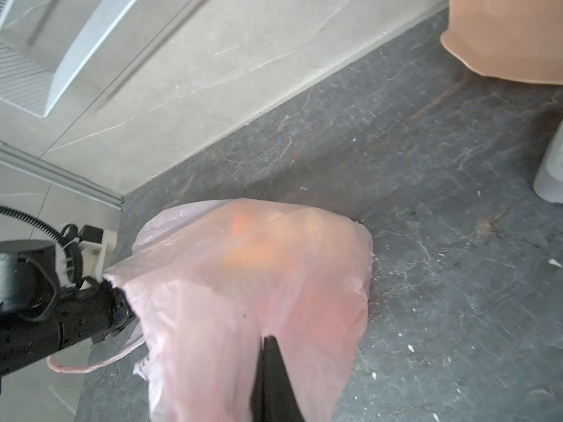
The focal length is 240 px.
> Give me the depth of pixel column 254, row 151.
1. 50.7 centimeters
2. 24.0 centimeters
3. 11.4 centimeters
1.
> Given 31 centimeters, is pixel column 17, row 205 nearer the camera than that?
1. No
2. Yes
1.
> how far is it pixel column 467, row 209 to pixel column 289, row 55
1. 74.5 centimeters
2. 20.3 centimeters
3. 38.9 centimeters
3.
